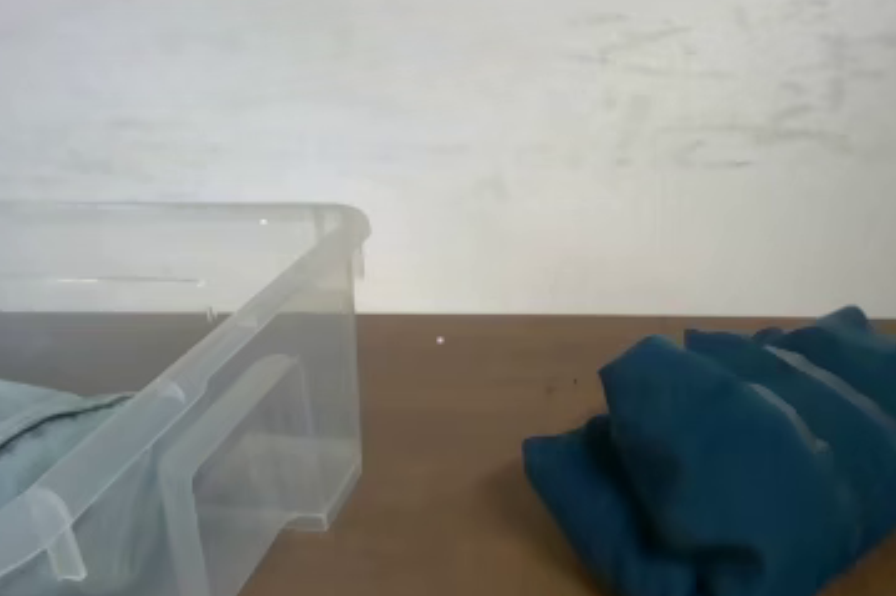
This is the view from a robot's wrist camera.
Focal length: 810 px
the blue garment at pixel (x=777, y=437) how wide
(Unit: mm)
About 113 millimetres.
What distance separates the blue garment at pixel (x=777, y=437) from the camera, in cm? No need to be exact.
About 31 centimetres.
